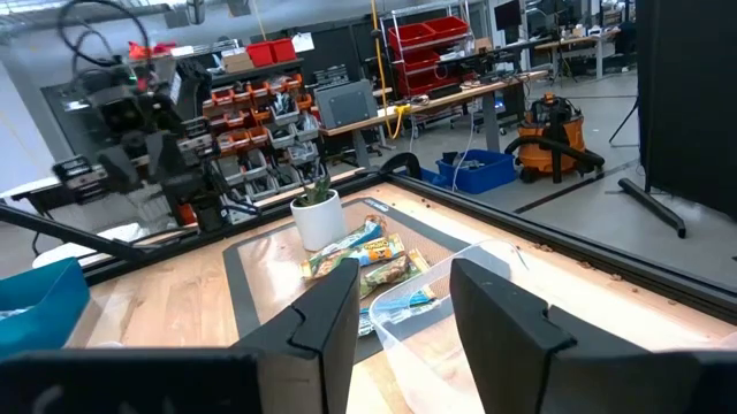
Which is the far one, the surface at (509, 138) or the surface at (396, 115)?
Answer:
The surface at (509, 138)
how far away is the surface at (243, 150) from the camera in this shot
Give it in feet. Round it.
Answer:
7 feet
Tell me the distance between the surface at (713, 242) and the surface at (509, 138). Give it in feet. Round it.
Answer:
7 feet
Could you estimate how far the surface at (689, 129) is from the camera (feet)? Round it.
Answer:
6 feet
